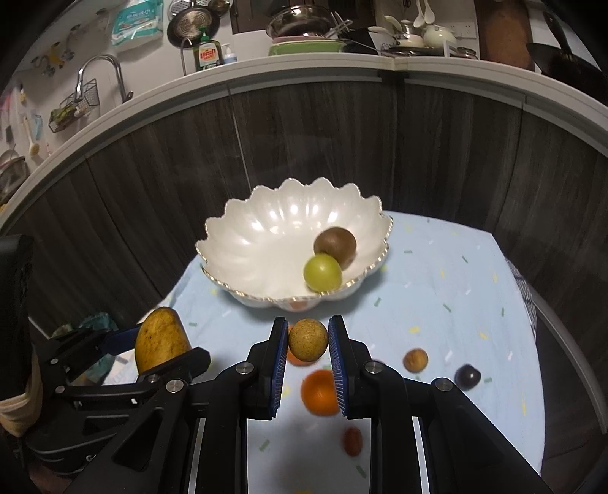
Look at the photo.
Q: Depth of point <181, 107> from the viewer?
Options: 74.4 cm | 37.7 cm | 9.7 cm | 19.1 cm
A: 37.7 cm
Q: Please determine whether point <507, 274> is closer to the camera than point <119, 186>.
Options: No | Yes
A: Yes
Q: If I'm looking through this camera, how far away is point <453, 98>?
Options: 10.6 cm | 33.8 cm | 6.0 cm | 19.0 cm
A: 33.8 cm
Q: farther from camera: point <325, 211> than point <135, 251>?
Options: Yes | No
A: No
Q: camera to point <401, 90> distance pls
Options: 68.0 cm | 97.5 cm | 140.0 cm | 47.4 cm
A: 47.4 cm
